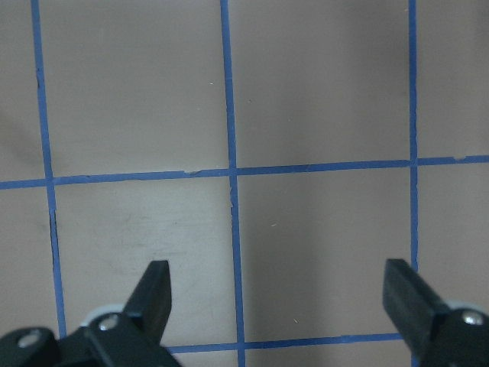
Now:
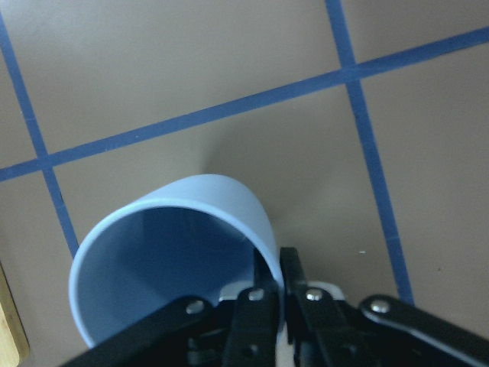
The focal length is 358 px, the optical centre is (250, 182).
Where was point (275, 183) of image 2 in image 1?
[171, 34]
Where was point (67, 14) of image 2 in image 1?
out of view
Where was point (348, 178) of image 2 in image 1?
[211, 40]
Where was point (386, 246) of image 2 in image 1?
[225, 82]
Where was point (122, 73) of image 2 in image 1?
out of view
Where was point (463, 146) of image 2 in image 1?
[270, 35]
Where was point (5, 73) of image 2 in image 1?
out of view
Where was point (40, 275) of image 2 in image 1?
[9, 66]
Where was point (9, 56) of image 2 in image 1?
out of view
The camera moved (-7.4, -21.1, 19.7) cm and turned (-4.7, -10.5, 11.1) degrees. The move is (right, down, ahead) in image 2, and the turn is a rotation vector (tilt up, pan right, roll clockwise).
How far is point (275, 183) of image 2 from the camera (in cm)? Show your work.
Same point in image 1: (171, 34)
Lens distortion: small
Without the rotation = (171, 34) rotated by (4.7, 10.5, -11.1) degrees = (206, 16)
Parallax in y = 16 - 183 = -167 px
Pixels from centre = 16 - 182 = -166 px
Depth = (focal length * move down - pixels from centre * move ahead) / parallax = (358 * (-21.1) - (-166) * 19.7) / (-167) = (-7553.8 - (-3270.2)) / (-167) = -4283.6 / (-167) = 25.7 cm
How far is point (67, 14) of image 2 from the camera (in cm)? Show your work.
Same point in image 1: out of view, so can't triangulate
Depth ~ 25.6 cm
